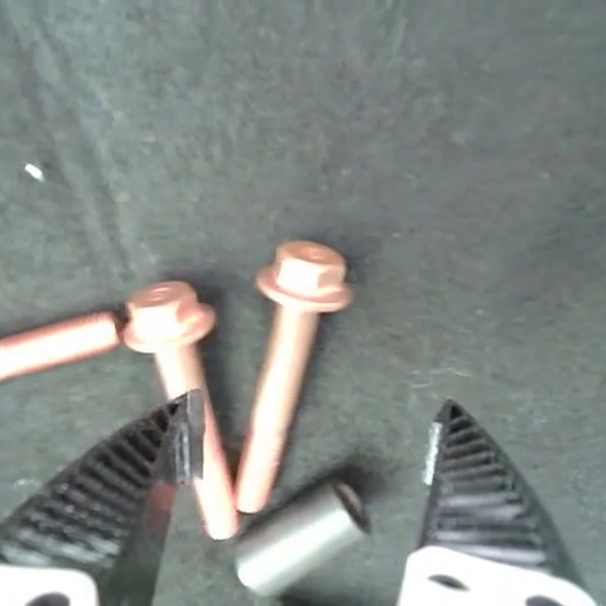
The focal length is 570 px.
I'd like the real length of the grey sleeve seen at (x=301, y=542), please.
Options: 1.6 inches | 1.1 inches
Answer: 1.6 inches
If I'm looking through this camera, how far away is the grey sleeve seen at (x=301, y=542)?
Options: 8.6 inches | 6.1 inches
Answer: 6.1 inches
